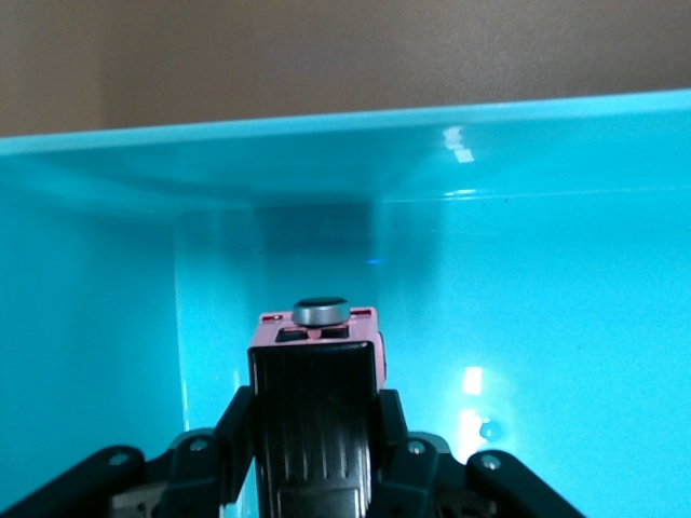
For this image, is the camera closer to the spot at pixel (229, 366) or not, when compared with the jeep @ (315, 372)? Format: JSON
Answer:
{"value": false}
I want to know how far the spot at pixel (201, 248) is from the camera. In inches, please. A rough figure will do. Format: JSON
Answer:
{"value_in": 8}
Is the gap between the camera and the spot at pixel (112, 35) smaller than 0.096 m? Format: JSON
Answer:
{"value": false}
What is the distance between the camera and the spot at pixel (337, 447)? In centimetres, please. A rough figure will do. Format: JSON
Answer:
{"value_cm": 14}
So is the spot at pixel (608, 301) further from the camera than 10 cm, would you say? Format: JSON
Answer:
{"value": true}
